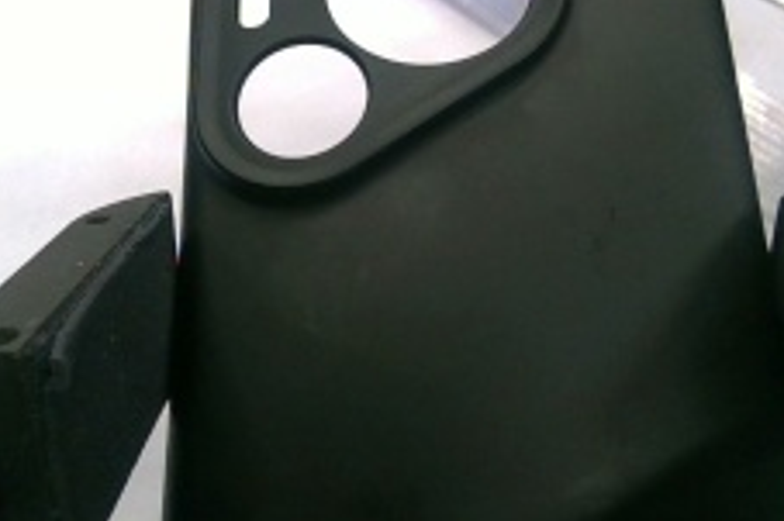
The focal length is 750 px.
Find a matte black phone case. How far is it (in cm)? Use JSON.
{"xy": [488, 457], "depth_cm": 8.2}
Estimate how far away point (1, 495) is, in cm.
6.5
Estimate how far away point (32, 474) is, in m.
0.064
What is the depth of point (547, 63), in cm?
9.5
